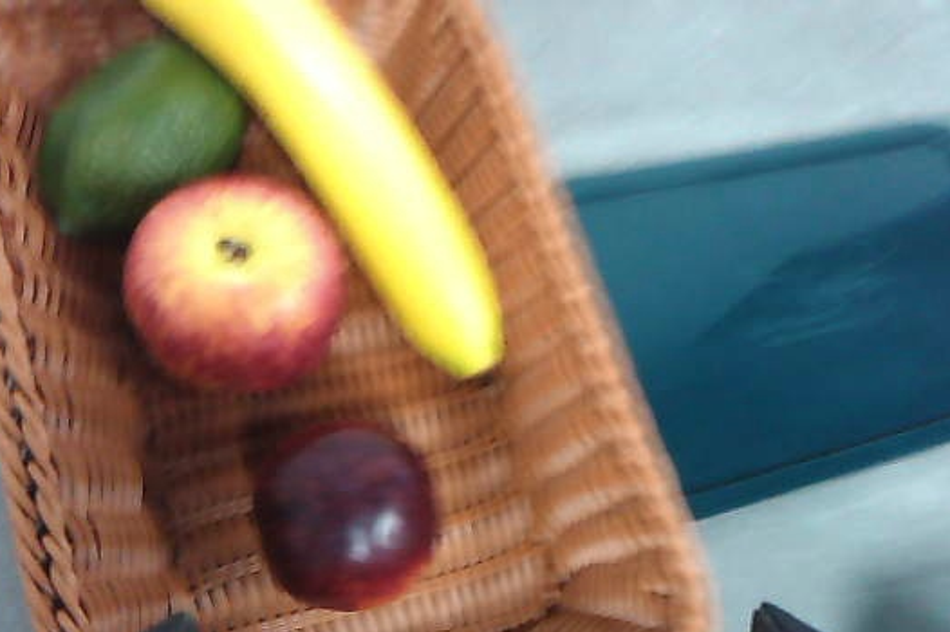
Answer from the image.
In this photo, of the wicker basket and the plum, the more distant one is the wicker basket.
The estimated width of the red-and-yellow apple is 2.6 inches.
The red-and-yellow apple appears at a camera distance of 9.7 inches.
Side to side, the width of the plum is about 2.3 inches.
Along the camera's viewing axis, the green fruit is 10.7 inches out.
